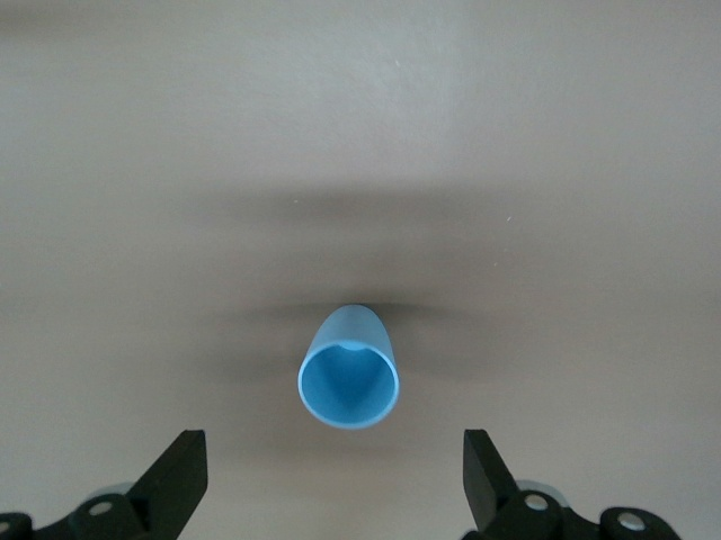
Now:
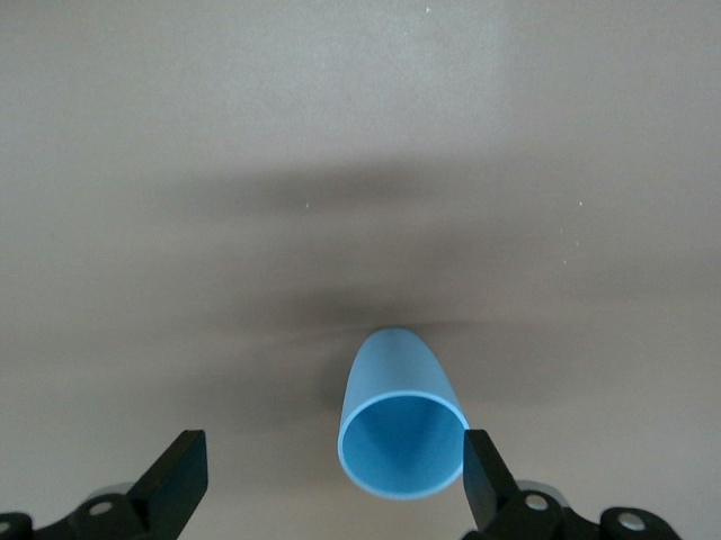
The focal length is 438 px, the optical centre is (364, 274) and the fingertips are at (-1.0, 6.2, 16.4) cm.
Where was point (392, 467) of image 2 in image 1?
[340, 405]
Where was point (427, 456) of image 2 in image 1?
[368, 400]
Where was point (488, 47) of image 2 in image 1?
[441, 94]
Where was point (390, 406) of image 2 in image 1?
[347, 366]
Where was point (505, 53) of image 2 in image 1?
[454, 99]
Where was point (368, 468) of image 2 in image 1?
[322, 402]
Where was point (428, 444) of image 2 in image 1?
[371, 393]
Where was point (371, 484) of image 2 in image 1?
[322, 414]
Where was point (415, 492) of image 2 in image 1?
[355, 422]
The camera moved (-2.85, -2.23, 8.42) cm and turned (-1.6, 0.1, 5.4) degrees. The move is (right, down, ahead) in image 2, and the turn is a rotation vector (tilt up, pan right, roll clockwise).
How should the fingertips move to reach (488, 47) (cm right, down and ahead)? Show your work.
Match in image 1: (441, 94)
Lens distortion: small
Corrected for the turn = (441, 94) rotated by (1.6, -0.1, -5.4) degrees = (423, 73)
Parallax in x = 423 - 488 = -65 px
Pixels from centre = 423 - 364 = 59 px
Depth = (focal length * move right - pixels from centre * move ahead) / parallax = (438 * (-2.85) - 59 * 8.42) / (-65) = (-1248.3 - 496.78) / (-65) = -1745.08 / (-65) = 26.8 cm
Right of the camera ~ 7.7 cm
Down from the camera ~ -14.0 cm
Offset = (right, down, depth) - fingertips = (7.7, -14.0, 26.8) - (-1.0, 6.2, 16.4) = (8.7, -20.2, 10.4) cm
Would closing now pinch that exact spot? no
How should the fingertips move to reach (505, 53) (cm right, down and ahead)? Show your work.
Match in image 1: (454, 99)
Lens distortion: small
Corrected for the turn = (454, 99) rotated by (1.6, -0.1, -5.4) degrees = (437, 77)
Parallax in x = 437 - 505 = -68 px
Pixels from centre = 437 - 364 = 73 px
Depth = (focal length * move right - pixels from centre * move ahead) / parallax = (438 * (-2.85) - 73 * 8.42) / (-68) = (-1248.3 - 614.66) / (-68) = -1862.96 / (-68) = 27.4 cm
Right of the camera ~ 8.9 cm
Down from the camera ~ -14.0 cm
Offset = (right, down, depth) - fingertips = (8.9, -14.0, 27.4) - (-1.0, 6.2, 16.4) = (9.9, -20.2, 11.0) cm
Would closing now pinch that exact spot? no
